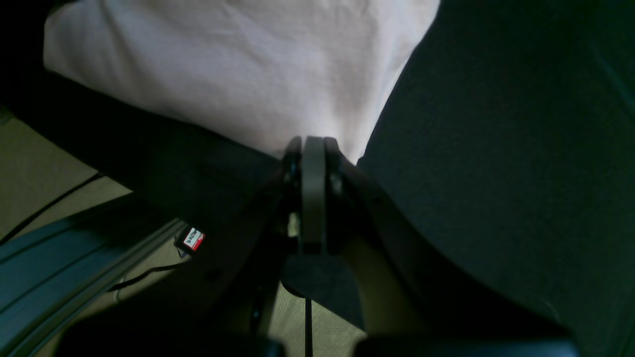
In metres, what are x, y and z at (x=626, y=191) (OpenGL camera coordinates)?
(0.256, -0.010, -0.221)

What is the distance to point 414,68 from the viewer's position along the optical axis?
0.192 m

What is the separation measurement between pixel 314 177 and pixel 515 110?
19.3cm

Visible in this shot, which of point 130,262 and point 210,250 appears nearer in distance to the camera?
point 210,250

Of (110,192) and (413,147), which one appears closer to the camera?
(413,147)

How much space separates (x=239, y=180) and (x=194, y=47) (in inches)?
3.56

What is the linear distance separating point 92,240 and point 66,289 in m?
0.049

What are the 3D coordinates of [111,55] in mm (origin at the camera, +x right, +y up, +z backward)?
(-126, 75, -164)

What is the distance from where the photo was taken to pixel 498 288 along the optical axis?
0.758ft

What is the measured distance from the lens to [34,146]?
88.1 centimetres

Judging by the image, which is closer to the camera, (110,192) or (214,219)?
(214,219)

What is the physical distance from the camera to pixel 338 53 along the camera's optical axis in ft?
0.588

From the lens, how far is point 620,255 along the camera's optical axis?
0.232 m

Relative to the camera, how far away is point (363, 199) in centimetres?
8.0

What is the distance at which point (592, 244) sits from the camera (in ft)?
0.749

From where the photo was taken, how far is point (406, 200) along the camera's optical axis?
21.0 centimetres

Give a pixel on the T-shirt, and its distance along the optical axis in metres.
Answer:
(239, 64), 0.173 metres

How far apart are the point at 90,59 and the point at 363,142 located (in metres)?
0.181
